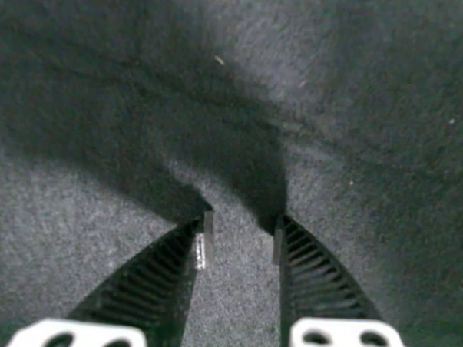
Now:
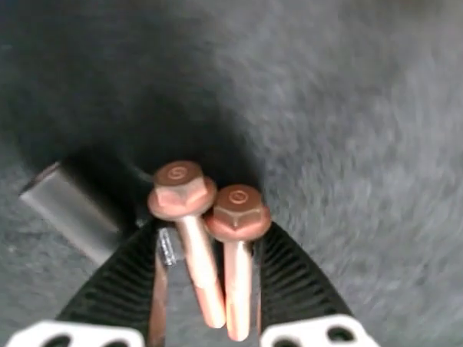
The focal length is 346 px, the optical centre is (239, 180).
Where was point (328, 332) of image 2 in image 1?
on the gripper
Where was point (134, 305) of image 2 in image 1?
on the gripper
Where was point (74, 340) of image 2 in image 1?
on the gripper
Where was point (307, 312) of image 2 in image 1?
on the gripper
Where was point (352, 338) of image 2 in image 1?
on the gripper
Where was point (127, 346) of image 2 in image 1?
on the gripper
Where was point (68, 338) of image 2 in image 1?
on the gripper
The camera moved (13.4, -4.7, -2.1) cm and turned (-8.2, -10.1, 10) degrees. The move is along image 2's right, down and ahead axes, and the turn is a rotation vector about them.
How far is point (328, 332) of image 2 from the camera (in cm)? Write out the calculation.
Same point in image 1: it moves with the camera, so can't triangulate
Estimated depth ~ 7.8 cm
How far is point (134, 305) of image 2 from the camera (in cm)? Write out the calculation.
Same point in image 1: it moves with the camera, so can't triangulate
Estimated depth ~ 8.6 cm
